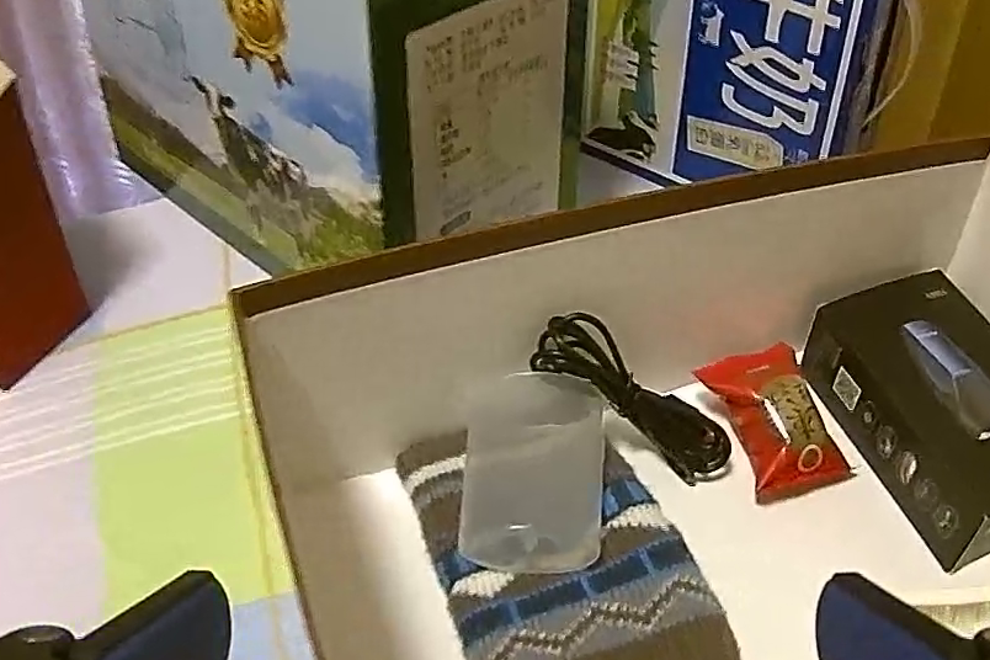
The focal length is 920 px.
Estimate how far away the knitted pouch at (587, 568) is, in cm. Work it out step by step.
Real span: about 9.0 cm
Endpoints: (451, 617), (681, 535)
Span in the image = sqrt((681 - 451)^2 + (617 - 535)^2) = 244 px
Depth = focal length * real span / span in the image = 920 * 9.0 / 244 = 33.9 cm
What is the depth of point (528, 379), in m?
0.364
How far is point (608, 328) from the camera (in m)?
0.370
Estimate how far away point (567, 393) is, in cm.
36.2
